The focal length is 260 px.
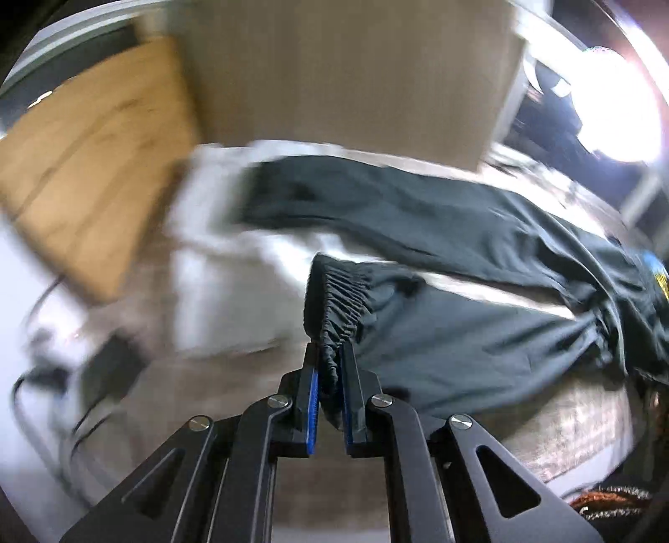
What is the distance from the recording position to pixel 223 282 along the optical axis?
0.822 ft

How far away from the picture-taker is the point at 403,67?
281 millimetres

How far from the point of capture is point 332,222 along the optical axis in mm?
284

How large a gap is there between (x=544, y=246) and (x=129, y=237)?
65.4cm

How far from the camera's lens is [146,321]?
0.240 metres

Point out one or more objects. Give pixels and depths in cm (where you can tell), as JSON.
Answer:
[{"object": "dark green trousers", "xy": [481, 334]}, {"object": "wooden board", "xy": [84, 176]}, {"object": "large tan cabinet panel", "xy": [347, 75], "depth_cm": 30.0}, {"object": "pale beige mat", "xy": [577, 418]}, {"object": "white cloth", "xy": [218, 251], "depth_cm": 26.8}, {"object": "bright lamp", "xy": [615, 117]}]

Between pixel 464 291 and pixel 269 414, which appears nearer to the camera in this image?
pixel 269 414

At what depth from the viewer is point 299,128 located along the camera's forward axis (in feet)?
1.221

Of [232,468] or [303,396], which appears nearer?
[232,468]

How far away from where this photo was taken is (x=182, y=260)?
10.28 inches

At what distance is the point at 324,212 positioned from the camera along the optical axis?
28.8 cm

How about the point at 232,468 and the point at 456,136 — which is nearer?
the point at 232,468

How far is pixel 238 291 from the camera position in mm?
245

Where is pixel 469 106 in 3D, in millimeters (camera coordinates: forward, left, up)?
(316, -233, 299)

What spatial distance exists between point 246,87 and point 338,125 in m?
0.169

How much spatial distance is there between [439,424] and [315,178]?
0.986ft

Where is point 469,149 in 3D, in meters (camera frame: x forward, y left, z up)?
(0.380, -0.253, 0.243)

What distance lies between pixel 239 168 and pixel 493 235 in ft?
1.276
